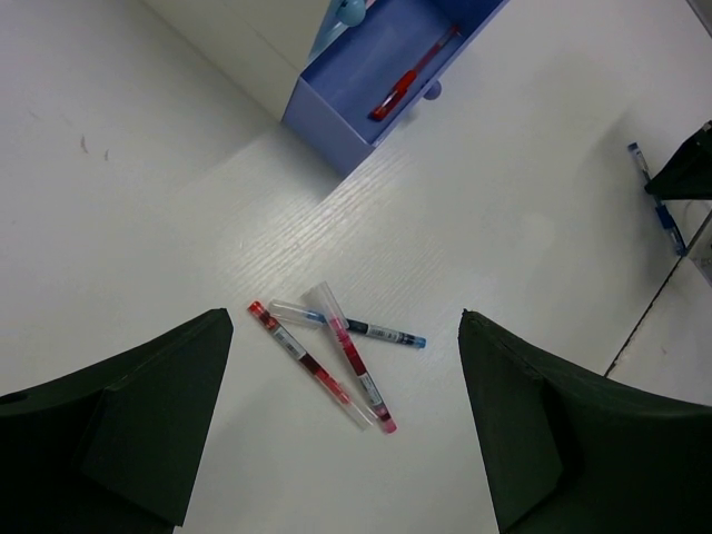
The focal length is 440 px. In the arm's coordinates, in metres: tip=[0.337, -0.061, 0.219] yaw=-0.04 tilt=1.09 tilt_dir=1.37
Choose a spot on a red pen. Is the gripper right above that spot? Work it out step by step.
Red pen: at (382, 111)
Going straight down, the gripper lands at: (274, 341)
Gap right in the image ≈ 0.094 m
Gap up in the image ≈ 0.212 m
Image right, in the arm's axes = (cos(yaw), sin(yaw)) = (cos(-0.04), sin(-0.04)) = (0.999, -0.040)
Image up, in the arm's axes = (-sin(yaw), cos(yaw)) = (0.040, 0.999)
Move = gap right · image right + gap up · image up = 0.094 · (0.999, -0.040) + 0.212 · (0.040, 0.999) = (0.102, 0.208) m
Target = tip + move = (0.337, -0.061) + (0.102, 0.208) = (0.439, 0.147) m
Length of the move = √(0.102² + 0.208²) = 0.232 m
Lined up (within 0.02 m)? 0.232 ≥ 0.02, so no
